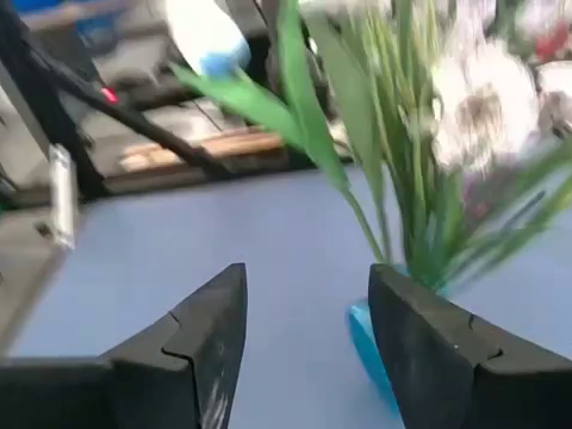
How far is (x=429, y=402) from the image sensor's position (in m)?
0.073

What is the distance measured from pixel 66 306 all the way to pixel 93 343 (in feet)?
0.279

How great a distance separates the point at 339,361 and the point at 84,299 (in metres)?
0.323

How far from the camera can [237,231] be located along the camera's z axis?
52.5cm

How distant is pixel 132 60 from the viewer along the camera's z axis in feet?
3.363

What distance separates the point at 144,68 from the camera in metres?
0.933

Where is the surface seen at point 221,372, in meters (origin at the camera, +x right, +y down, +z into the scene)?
(-0.013, 0.031, 0.075)

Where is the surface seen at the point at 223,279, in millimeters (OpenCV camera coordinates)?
(-15, 16, 92)

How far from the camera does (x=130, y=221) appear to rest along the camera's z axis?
587 millimetres

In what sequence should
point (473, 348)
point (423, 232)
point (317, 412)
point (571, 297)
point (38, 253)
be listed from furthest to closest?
point (38, 253)
point (571, 297)
point (317, 412)
point (423, 232)
point (473, 348)

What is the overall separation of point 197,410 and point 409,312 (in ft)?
0.148

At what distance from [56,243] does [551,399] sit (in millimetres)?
647

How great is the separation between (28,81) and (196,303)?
0.587 m

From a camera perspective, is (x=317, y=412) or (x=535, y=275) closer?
(x=317, y=412)

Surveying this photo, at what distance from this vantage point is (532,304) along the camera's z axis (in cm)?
36.9

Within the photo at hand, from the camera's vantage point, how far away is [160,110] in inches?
35.43

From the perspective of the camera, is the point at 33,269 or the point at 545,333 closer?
the point at 545,333

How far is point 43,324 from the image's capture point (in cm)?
44.5

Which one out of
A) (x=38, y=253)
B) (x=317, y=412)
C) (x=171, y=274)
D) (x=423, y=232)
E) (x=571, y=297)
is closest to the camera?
(x=423, y=232)

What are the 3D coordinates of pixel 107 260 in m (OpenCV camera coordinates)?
(-0.247, 0.063, 0.521)

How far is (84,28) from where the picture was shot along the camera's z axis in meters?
2.358

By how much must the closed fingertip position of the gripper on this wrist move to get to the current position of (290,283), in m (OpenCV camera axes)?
(-0.003, 0.059, 0.330)

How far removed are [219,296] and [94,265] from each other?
0.504 metres

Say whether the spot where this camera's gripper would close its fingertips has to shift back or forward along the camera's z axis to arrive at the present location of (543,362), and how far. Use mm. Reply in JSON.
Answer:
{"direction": "back", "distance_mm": 51}

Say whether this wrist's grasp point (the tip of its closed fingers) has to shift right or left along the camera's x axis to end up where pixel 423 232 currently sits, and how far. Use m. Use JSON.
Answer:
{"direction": "right", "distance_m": 0.062}

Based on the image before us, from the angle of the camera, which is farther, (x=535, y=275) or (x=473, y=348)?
(x=535, y=275)

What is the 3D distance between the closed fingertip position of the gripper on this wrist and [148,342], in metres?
0.056
